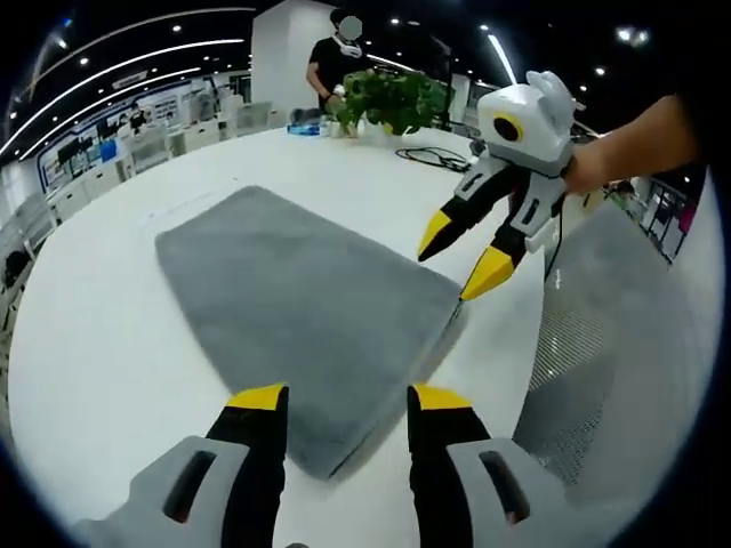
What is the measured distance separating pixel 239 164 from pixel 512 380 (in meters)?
0.701

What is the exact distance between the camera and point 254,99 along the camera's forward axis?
276.2cm

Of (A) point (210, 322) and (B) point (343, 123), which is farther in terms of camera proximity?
(B) point (343, 123)

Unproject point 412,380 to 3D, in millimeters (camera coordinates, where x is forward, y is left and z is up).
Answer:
(172, -43, -79)

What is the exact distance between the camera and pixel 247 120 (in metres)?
2.104

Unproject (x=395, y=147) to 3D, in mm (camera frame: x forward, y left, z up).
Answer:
(756, -134, 457)

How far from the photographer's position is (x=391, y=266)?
0.269 m

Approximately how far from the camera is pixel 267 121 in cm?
228.8

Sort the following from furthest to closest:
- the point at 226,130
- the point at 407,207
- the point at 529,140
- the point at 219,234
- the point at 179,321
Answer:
the point at 226,130 → the point at 407,207 → the point at 219,234 → the point at 179,321 → the point at 529,140

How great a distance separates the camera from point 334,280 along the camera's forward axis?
248 millimetres

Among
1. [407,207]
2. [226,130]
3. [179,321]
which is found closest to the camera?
[179,321]

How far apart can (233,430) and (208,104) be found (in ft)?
12.187

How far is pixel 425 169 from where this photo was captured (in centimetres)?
58.2

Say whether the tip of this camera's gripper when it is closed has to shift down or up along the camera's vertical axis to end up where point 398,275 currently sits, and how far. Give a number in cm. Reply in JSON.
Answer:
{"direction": "up", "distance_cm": 5.4}

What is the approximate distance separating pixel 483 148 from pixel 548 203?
0.830 meters

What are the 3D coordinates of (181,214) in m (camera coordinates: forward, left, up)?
(0.338, 0.313, 0.115)

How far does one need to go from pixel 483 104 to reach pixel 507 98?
0.023m

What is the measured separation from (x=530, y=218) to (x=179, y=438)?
1.042 feet

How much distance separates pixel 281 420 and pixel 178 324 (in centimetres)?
17.7

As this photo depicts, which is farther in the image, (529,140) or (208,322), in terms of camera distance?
(208,322)

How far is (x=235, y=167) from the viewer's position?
52.0 centimetres

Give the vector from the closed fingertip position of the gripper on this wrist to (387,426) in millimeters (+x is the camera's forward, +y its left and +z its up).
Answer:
(21, -24, -52)

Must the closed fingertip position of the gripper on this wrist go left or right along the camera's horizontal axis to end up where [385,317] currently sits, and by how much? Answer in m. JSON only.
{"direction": "right", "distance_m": 0.028}

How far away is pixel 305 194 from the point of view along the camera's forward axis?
0.396m

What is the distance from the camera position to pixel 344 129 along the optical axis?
0.686 m

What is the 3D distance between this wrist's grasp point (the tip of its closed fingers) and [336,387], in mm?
50

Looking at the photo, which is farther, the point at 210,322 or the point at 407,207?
the point at 407,207
